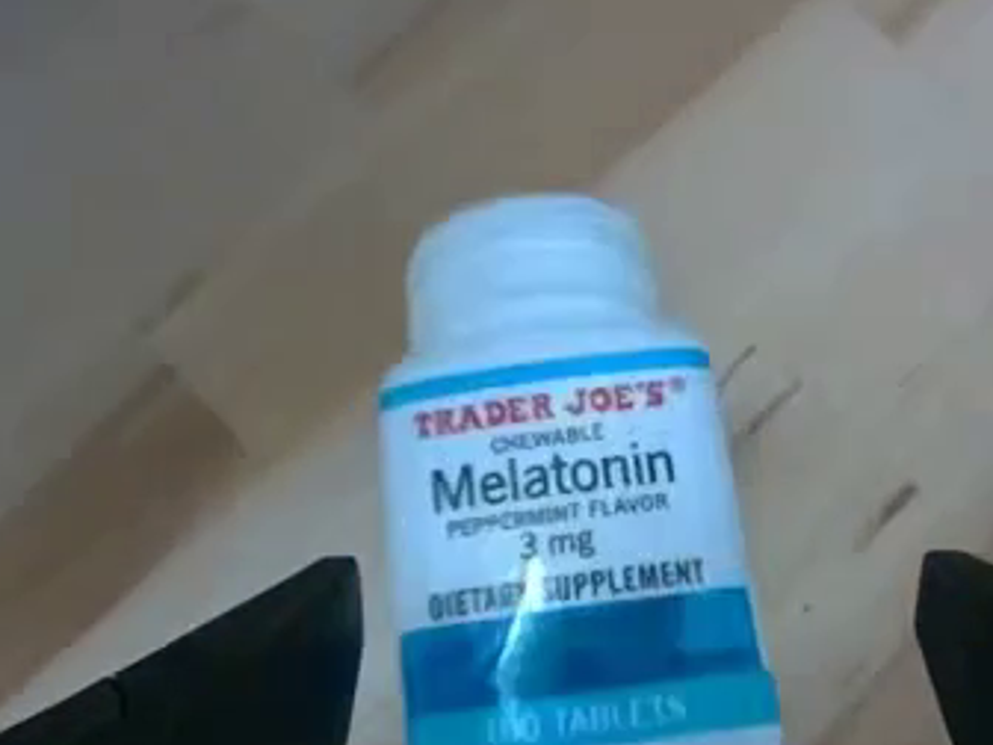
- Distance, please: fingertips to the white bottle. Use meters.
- 0.019m.
